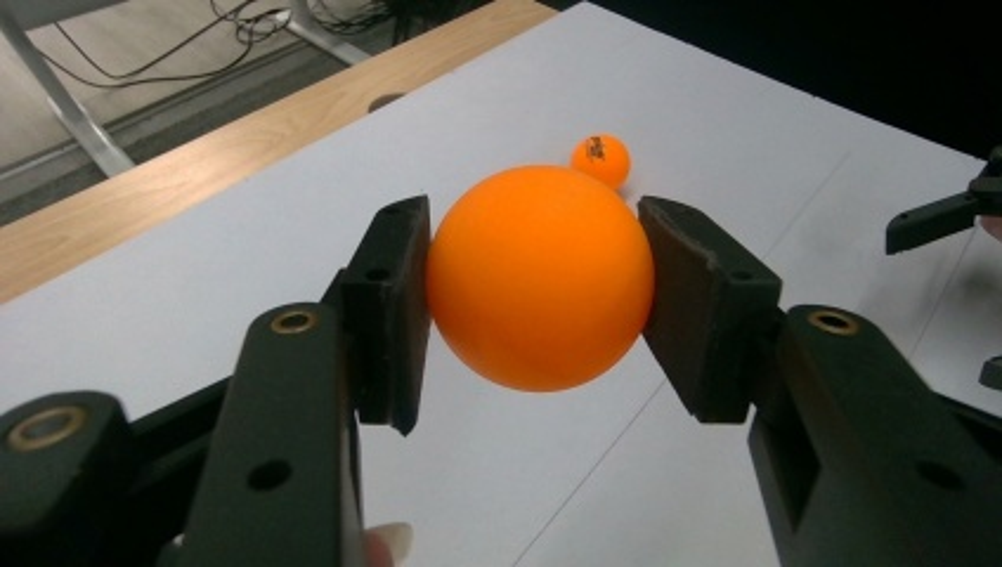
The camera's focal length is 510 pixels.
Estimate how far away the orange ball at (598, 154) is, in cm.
32.5
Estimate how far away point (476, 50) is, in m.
0.525
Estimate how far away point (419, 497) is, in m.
0.231
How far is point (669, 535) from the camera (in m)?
0.224
